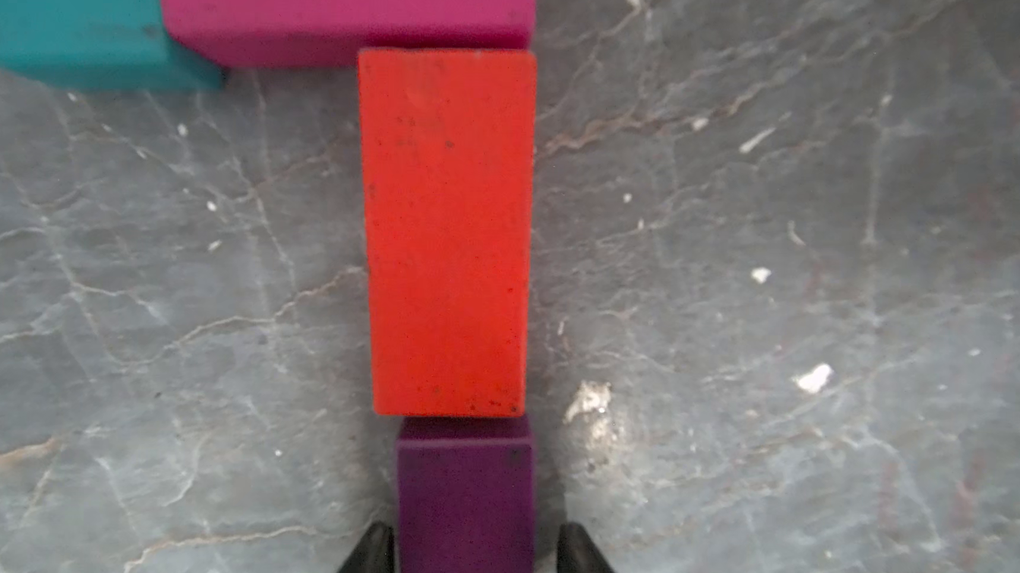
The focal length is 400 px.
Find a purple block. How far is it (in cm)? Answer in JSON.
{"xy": [466, 485], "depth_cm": 7.7}
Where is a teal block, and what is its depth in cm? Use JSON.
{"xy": [73, 16], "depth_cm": 6.4}
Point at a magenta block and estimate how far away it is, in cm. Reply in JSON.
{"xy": [344, 0], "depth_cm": 6.3}
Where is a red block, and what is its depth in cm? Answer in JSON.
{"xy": [447, 233], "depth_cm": 7.0}
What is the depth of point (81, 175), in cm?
8.3
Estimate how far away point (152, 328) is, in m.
0.089
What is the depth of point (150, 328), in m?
0.089
